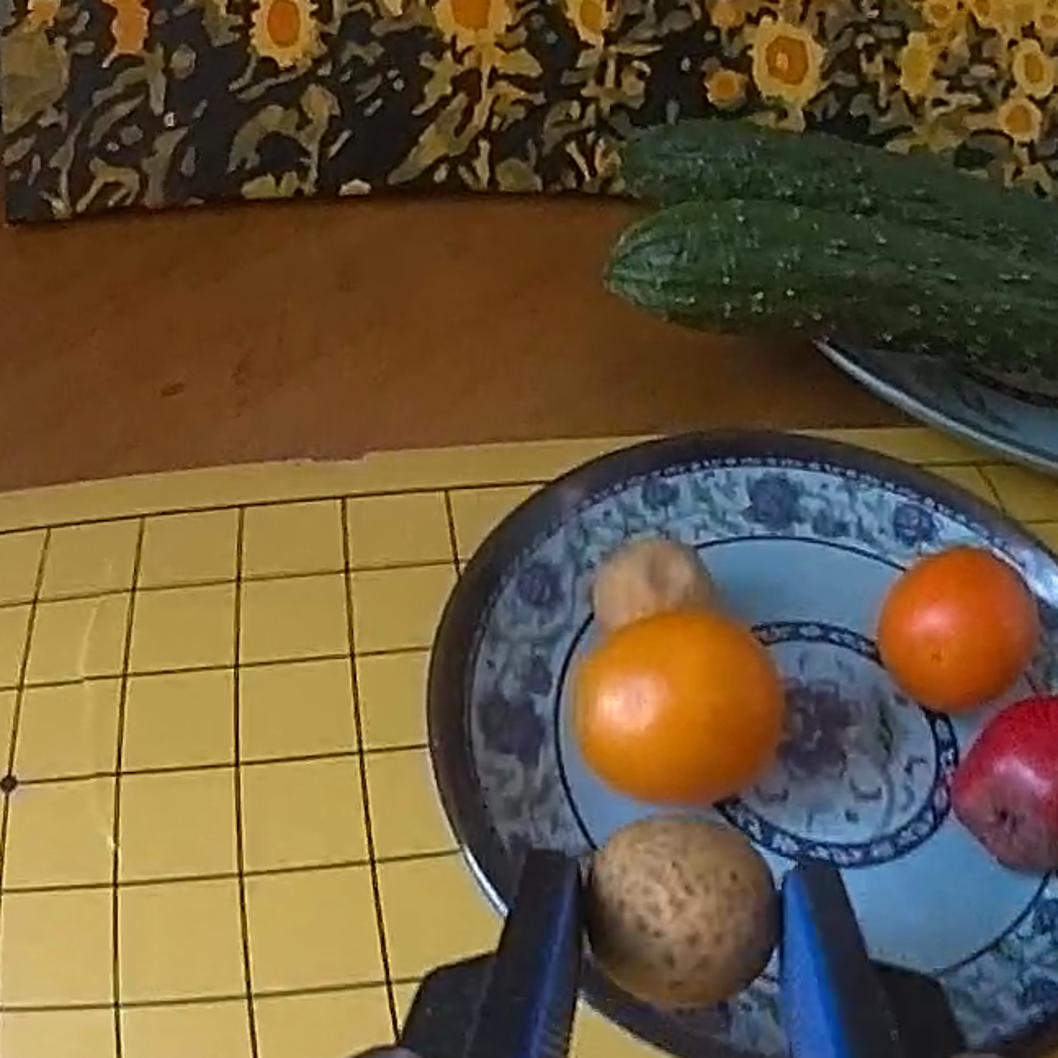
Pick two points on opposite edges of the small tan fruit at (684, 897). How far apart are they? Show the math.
True size ≈ 2.4 cm
Endpoints: (684, 816), (684, 1008)
Apparent size = 1008 − 816 = 192 px
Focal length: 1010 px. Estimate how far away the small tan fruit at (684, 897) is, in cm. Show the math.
Distance = focal length × true size ÷ apparent size = 1010 × 2.4 ÷ 192 = 12.6 cm
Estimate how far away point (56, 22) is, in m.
0.244
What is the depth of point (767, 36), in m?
0.311
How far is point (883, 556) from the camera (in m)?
0.229
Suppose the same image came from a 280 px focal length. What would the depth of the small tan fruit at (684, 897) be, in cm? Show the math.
Distance = focal length × true size ÷ apparent size = 280 × 2.4 ÷ 192 = 3.5 cm
